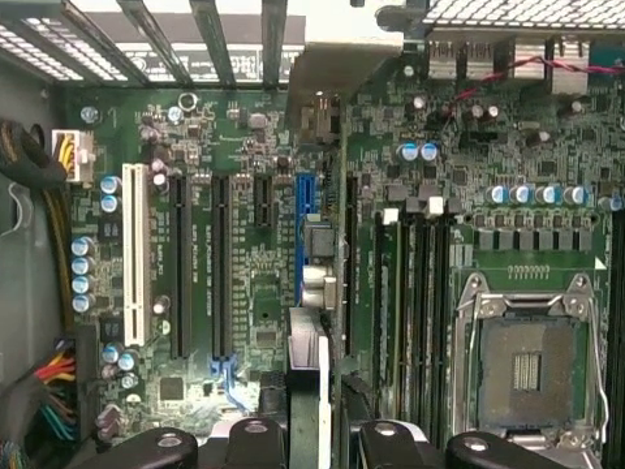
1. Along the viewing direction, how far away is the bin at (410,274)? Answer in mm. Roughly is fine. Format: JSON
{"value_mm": null}
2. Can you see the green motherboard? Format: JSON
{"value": true}
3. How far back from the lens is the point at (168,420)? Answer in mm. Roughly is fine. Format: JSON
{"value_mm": 255}
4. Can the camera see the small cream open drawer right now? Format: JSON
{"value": false}
